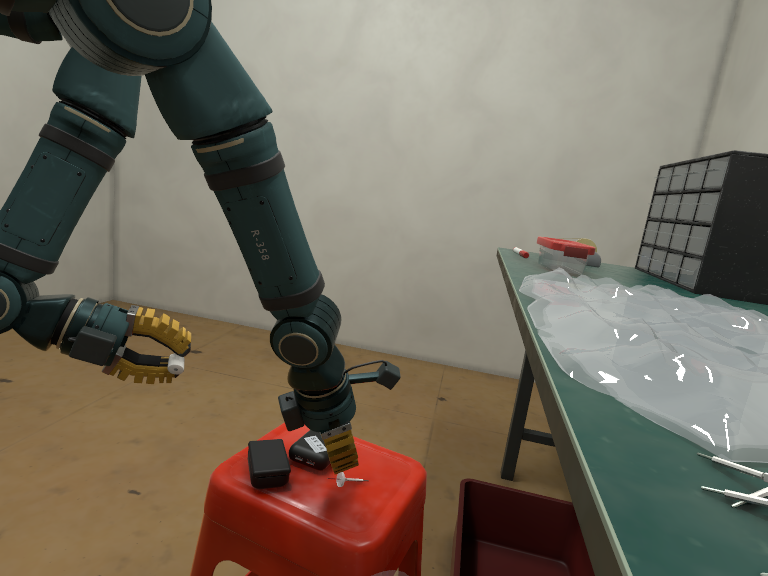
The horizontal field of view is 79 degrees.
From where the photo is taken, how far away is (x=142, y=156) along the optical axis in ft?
8.777

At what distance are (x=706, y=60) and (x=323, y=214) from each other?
1.912 metres

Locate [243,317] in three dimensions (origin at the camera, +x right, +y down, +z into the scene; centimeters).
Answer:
(-82.6, 17.3, 272.6)

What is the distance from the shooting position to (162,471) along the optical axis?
1352 mm

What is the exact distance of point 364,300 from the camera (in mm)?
2558

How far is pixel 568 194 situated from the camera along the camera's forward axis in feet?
7.397

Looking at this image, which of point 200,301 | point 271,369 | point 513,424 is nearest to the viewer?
point 513,424

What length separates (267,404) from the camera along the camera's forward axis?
6.004ft

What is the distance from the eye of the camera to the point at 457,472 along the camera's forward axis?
5.066 feet

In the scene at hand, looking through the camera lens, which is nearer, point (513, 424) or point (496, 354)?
point (513, 424)

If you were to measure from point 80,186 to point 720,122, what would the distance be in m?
2.351

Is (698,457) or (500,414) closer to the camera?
(698,457)

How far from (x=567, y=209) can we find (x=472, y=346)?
0.843 m

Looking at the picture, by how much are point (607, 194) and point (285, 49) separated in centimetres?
177.6

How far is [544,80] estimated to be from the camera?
86.16 inches

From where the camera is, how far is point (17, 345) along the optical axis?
205.8 cm

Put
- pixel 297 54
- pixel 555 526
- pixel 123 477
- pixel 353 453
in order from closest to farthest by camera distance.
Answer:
pixel 353 453, pixel 555 526, pixel 123 477, pixel 297 54

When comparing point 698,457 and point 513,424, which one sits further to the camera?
point 513,424

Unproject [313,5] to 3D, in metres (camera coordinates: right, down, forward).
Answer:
(-0.355, -1.424, 2.339)

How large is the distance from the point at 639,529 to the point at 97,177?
58.9 cm

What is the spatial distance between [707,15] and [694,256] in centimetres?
165.9

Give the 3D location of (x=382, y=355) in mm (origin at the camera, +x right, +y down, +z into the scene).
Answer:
(-8, 370, 2546)

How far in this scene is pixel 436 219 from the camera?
7.882 ft
